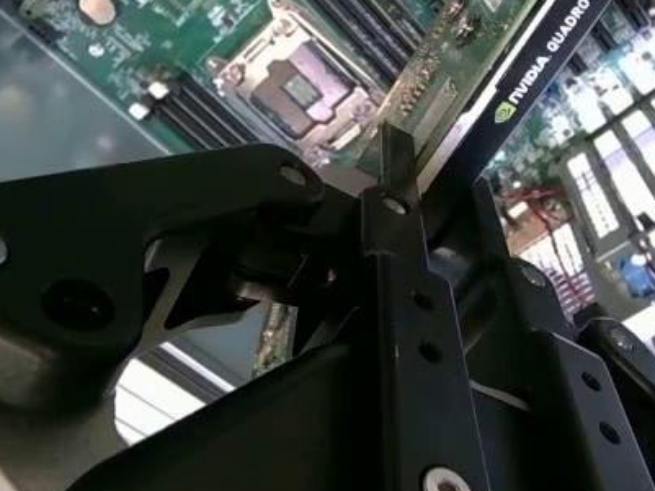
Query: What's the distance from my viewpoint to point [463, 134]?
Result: About 13.2 centimeters.
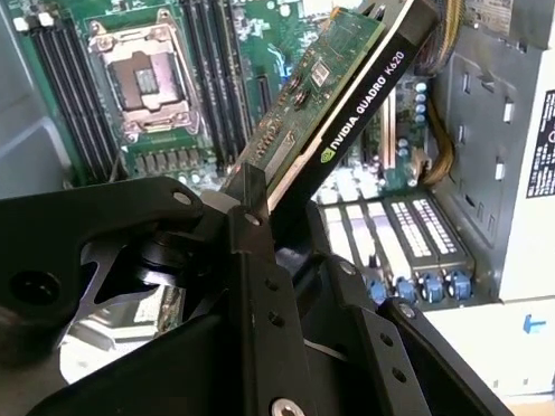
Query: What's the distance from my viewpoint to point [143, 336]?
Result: About 33.2 centimeters.
